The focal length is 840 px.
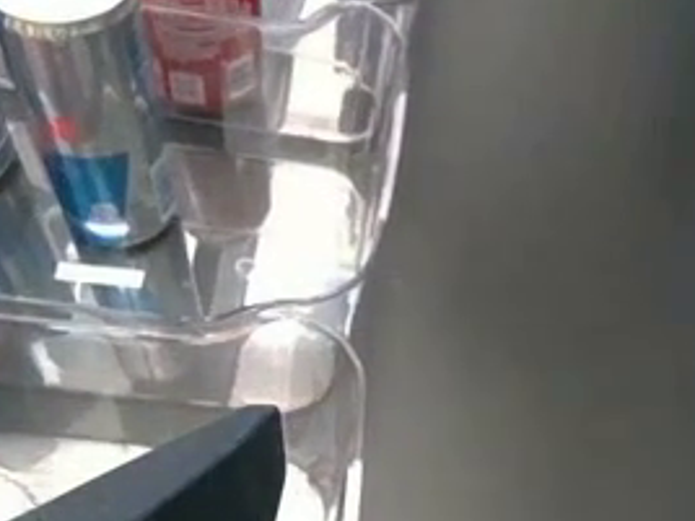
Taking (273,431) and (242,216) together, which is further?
(242,216)

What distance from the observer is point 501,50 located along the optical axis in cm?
53.2

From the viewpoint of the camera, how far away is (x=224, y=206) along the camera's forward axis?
1.477 feet

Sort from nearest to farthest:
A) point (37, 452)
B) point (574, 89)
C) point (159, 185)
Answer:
point (37, 452) → point (159, 185) → point (574, 89)

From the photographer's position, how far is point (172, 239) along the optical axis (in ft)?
1.433

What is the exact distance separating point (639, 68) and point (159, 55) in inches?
11.51

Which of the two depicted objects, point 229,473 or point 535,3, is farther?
point 535,3

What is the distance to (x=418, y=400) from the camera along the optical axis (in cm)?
38.6

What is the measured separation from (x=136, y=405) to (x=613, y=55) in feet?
1.193

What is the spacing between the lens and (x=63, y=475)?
365 millimetres

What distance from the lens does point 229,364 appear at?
392 millimetres

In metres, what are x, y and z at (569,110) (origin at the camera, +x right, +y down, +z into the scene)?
(0.136, -0.093, 0.505)

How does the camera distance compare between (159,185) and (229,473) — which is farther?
(159,185)

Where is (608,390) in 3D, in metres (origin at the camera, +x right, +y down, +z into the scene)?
(0.126, 0.063, 0.391)

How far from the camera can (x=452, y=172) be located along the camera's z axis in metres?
0.471

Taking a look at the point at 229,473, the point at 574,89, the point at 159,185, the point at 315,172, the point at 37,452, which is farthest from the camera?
the point at 574,89

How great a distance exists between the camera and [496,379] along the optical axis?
39.3 centimetres

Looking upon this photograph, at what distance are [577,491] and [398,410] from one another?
89 mm

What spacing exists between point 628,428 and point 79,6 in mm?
288

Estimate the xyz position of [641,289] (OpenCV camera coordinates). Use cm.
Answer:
(15.6, 1.5, 42.6)

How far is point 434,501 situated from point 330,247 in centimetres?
14.2

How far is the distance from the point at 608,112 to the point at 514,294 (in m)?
0.156

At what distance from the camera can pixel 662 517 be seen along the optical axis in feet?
1.159
